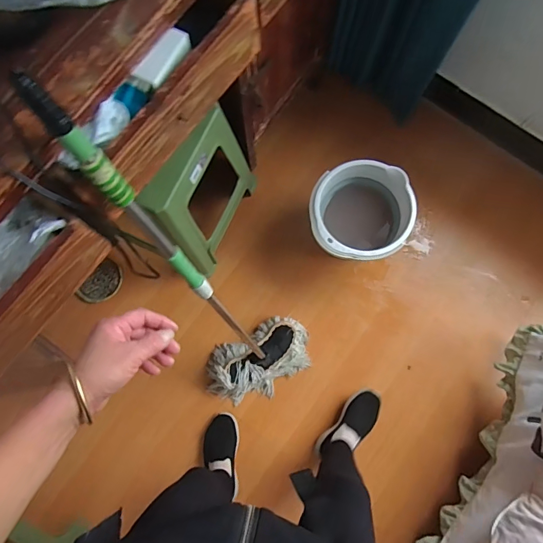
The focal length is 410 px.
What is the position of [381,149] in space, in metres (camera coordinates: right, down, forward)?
(0.363, -0.402, 1.354)

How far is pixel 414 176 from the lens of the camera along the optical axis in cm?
137.1

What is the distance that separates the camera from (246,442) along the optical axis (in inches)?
50.06

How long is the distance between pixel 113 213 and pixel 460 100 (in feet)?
4.025

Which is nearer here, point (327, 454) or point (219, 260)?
point (327, 454)

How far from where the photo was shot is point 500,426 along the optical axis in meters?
1.115

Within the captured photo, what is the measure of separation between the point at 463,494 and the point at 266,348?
659 mm

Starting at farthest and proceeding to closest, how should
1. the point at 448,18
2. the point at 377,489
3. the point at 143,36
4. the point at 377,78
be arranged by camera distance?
1. the point at 377,78
2. the point at 377,489
3. the point at 448,18
4. the point at 143,36

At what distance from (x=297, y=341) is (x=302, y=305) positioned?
0.122 m

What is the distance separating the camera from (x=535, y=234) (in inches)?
55.01

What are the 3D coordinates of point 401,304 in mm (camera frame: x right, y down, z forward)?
(431, 110, 1359)

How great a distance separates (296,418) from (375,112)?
3.317ft

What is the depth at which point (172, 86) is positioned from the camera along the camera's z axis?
597mm

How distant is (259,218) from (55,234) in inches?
34.04

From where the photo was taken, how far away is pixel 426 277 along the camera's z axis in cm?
137.4

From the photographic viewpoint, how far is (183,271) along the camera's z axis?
0.764 m

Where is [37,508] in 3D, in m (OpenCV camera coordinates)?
(-0.655, 0.662, 1.146)

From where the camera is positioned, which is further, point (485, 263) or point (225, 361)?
point (485, 263)

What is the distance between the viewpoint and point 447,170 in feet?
4.439

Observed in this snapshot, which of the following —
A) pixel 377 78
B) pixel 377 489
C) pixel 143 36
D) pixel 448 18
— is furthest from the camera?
pixel 377 78

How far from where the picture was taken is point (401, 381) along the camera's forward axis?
4.252 feet

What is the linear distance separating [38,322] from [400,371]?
1.044 meters

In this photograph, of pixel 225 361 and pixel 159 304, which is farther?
pixel 159 304
